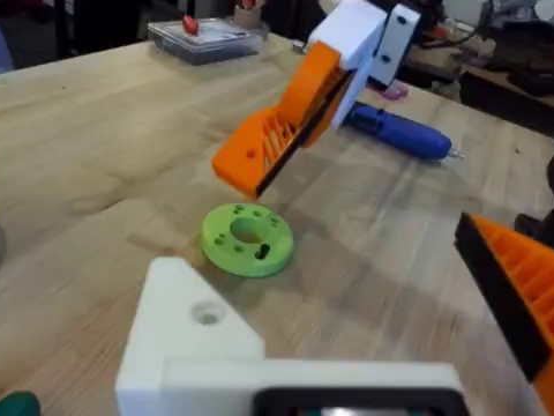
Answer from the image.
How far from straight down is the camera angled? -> About 54°
